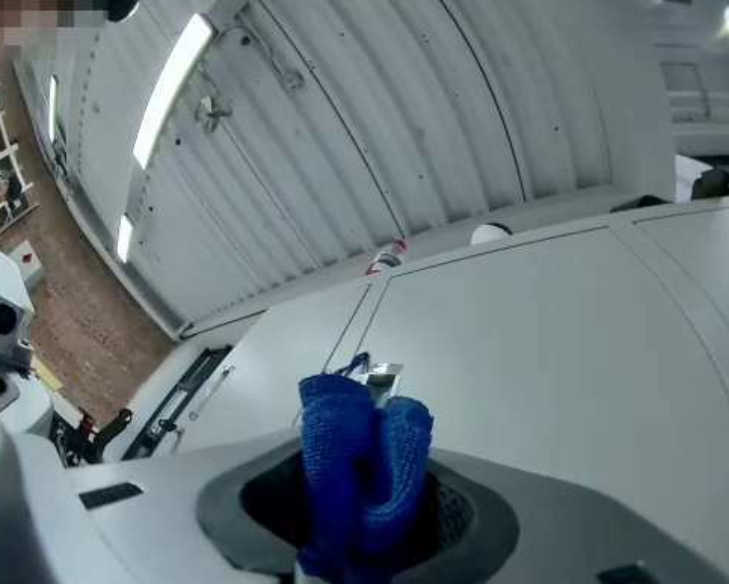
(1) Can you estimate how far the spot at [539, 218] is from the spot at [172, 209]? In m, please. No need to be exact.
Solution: 2.97
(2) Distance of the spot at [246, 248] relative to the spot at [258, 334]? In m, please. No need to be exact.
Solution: 1.81
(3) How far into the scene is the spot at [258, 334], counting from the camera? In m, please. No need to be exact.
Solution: 0.40
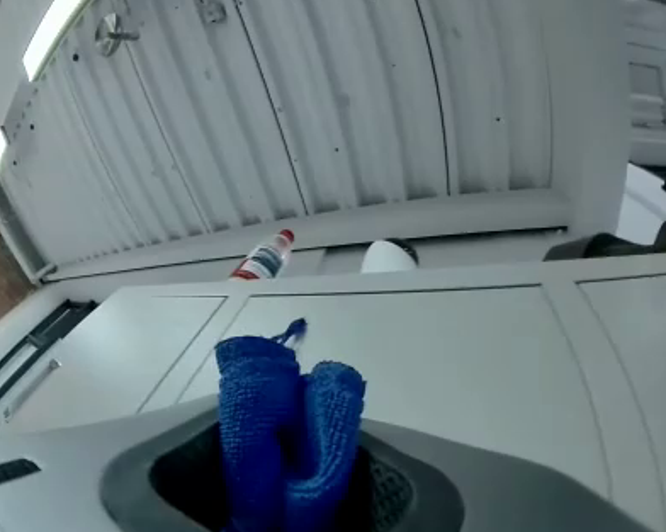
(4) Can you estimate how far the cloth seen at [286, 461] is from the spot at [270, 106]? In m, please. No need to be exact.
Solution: 1.36
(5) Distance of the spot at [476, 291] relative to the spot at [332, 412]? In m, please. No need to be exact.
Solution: 0.17
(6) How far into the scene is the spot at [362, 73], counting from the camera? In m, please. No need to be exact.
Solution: 0.97
